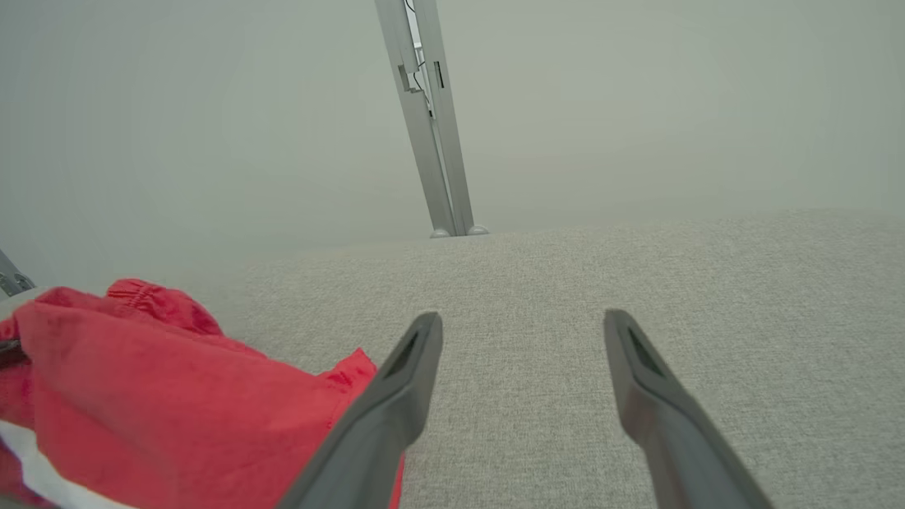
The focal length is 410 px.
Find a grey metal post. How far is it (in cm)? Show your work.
Pixel: (429, 120)
Edge pixels: (405, 120), (453, 109)
Size in the image = √((453 − 405)² + (120 − 109)²) = 49 px
Physical size ≈ 7.7 cm
Depth = focal length × physical size ÷ size in the image = 410 × 7.7 ÷ 49 = 64.4 cm
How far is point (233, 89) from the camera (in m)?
0.606
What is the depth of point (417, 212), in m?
0.707
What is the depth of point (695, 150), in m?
0.620
